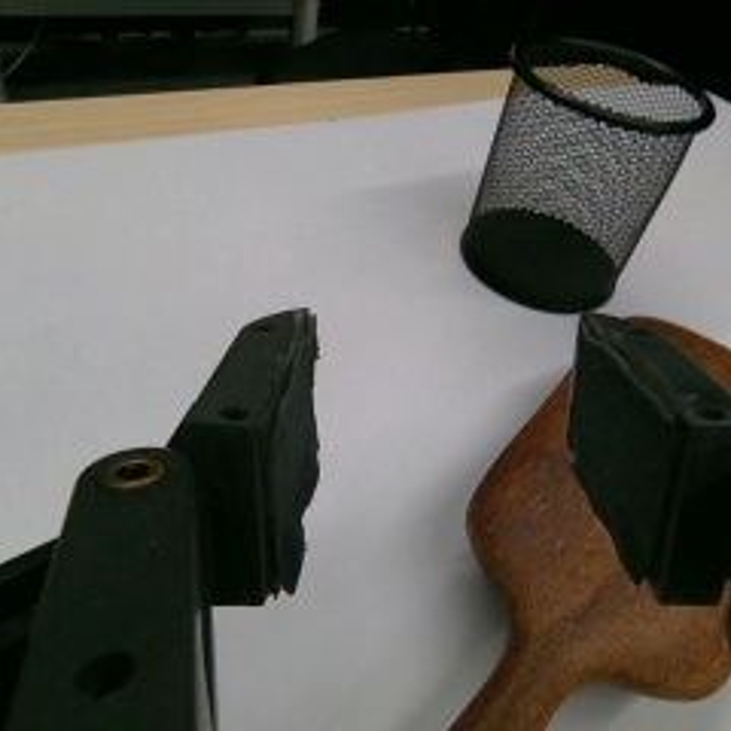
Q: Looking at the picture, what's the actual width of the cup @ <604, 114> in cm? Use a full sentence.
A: The physical width of the cup @ <604, 114> comes out to 7.5cm.
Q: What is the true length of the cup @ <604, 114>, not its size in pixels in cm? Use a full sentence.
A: In real life, the cup @ <604, 114> is about 12.4cm long.
